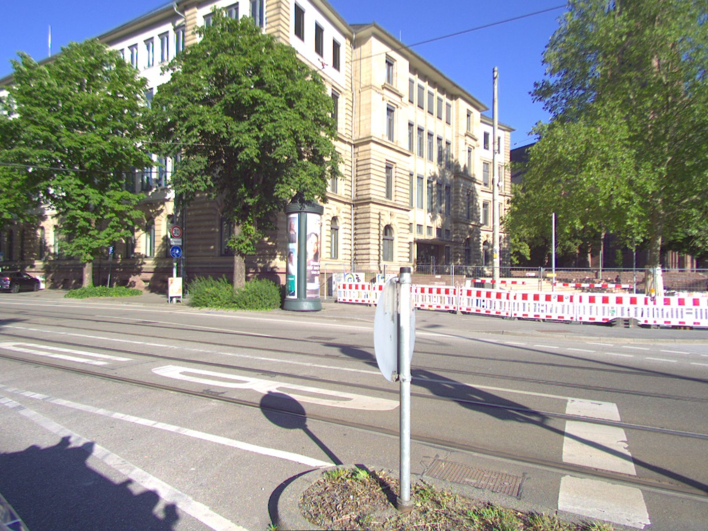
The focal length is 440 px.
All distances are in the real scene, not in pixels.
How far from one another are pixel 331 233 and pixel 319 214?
13.6m

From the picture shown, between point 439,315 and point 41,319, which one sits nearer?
point 41,319

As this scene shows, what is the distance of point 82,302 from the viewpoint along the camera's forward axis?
915 inches

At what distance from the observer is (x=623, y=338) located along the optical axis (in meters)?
11.5

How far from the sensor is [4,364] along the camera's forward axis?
6.79 metres

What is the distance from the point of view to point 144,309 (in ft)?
63.5

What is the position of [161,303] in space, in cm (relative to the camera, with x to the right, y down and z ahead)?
(-1010, 193, 2261)

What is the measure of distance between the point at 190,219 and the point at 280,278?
8.14m

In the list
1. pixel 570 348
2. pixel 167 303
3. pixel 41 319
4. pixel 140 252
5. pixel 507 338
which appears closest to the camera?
pixel 570 348

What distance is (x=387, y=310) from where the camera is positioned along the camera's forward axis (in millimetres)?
19879

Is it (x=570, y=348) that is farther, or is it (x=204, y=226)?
(x=204, y=226)

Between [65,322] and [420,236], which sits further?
[420,236]

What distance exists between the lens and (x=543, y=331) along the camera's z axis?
12.6m

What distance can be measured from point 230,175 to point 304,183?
3.54m

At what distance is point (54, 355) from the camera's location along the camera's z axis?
7.56 metres

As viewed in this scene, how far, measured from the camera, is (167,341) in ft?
31.2

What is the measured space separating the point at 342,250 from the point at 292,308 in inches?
594

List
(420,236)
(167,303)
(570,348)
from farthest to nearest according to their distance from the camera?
1. (420,236)
2. (167,303)
3. (570,348)

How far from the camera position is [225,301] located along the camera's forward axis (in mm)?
18888

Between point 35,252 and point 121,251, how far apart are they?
12.2 m

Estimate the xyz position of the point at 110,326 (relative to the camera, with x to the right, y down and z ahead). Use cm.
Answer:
(-701, 171, 1233)

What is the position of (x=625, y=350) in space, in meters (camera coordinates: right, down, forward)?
(5.84, 1.78, 9.90)

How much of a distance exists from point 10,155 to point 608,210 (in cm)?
3498
